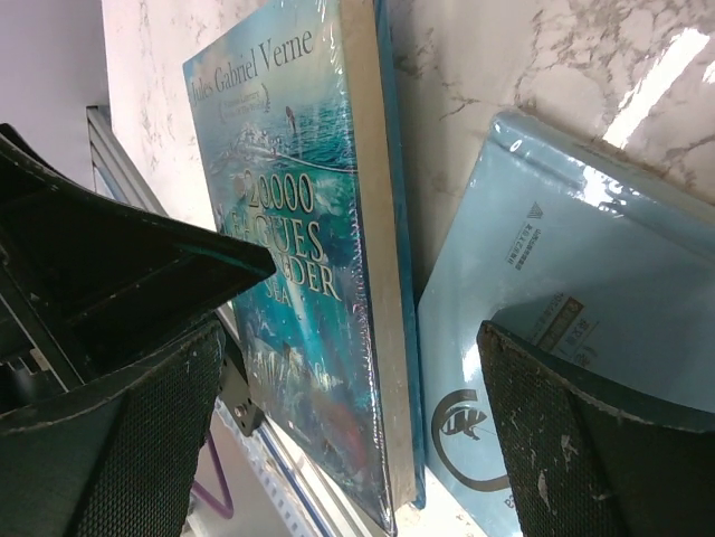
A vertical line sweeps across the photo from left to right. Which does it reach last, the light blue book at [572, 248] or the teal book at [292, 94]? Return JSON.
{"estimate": "the light blue book"}

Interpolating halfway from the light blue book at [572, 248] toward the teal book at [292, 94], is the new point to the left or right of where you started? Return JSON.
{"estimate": "left"}

